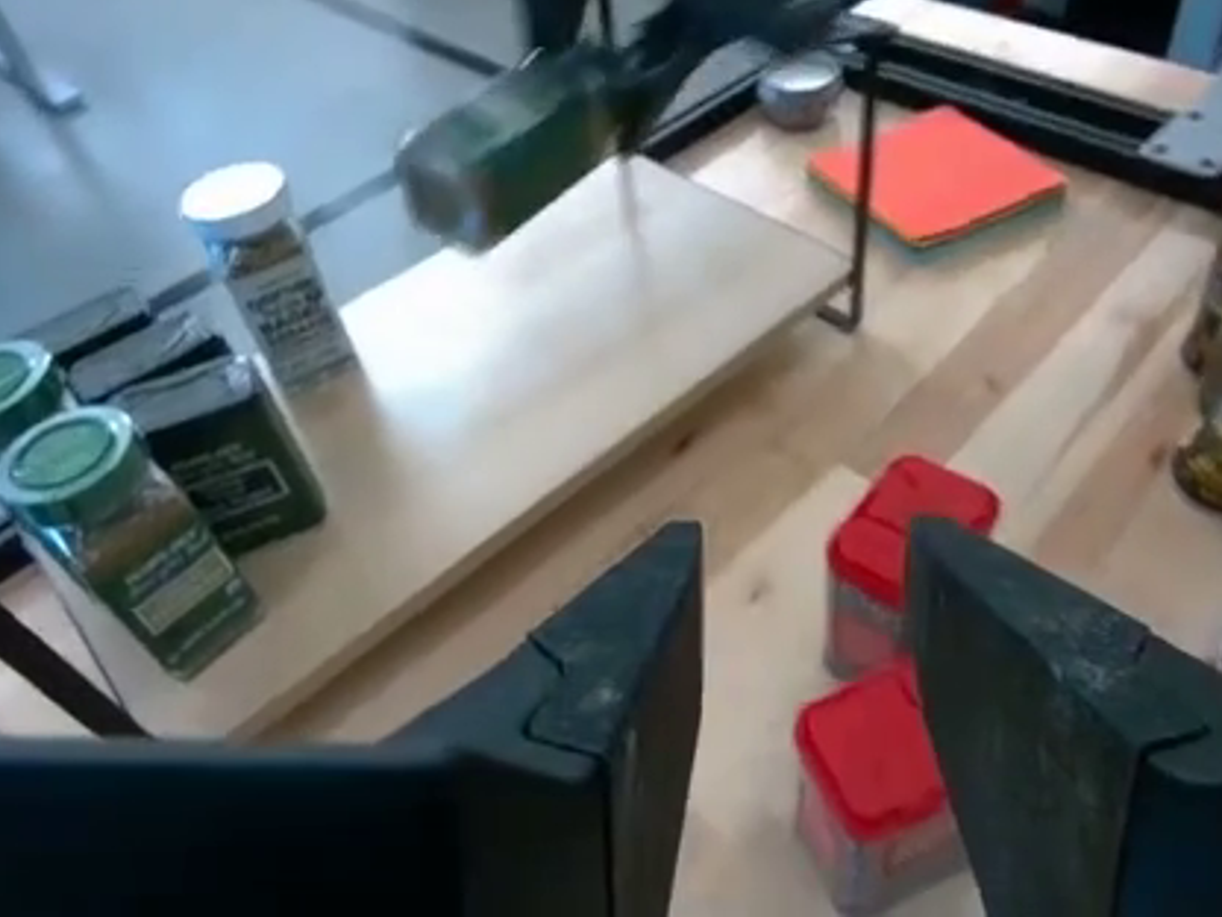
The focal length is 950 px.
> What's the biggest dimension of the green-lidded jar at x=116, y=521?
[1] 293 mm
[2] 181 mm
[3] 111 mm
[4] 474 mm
3
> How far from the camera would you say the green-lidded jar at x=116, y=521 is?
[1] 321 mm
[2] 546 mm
1
